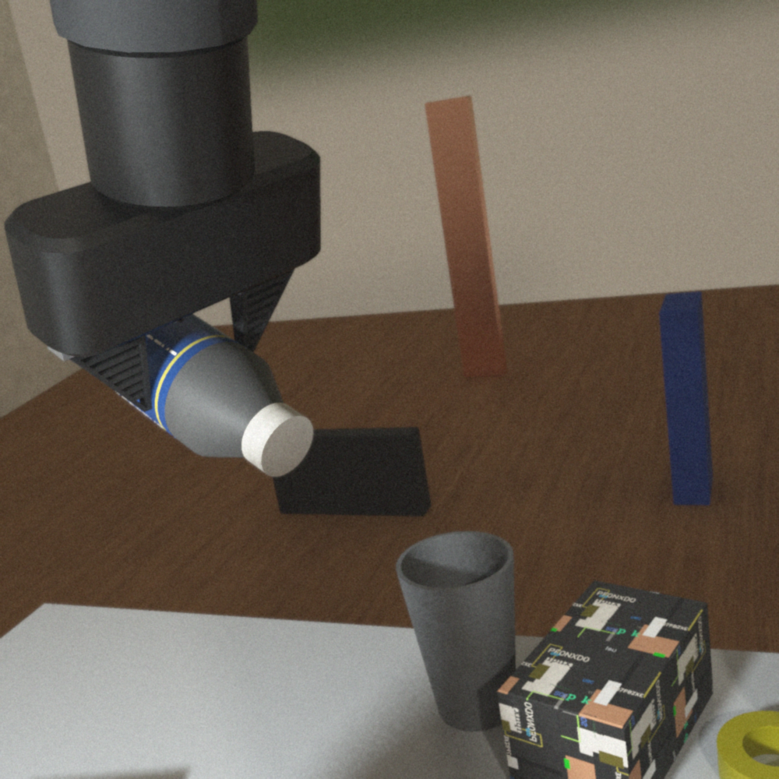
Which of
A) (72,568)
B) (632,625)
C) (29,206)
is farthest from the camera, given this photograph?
(72,568)

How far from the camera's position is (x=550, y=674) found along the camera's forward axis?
0.511m

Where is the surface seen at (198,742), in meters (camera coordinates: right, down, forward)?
(-0.126, 0.233, 0.610)

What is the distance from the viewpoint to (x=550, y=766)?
0.501 m

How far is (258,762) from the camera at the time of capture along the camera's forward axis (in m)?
0.581

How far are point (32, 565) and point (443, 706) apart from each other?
2.522 m

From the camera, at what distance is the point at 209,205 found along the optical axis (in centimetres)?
36.6

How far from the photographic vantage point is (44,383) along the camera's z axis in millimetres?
4865

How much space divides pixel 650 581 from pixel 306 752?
173.1 centimetres

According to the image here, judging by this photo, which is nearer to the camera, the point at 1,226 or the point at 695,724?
the point at 695,724

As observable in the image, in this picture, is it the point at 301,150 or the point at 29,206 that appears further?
the point at 301,150

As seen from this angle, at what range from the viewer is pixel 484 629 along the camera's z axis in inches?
21.53

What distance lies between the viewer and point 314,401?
3918 millimetres

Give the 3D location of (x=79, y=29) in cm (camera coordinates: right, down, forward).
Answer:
(-10.4, -12.1, 31.1)

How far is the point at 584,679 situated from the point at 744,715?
0.101 meters

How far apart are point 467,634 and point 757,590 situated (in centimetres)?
172.6

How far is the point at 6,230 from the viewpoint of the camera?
0.342 m
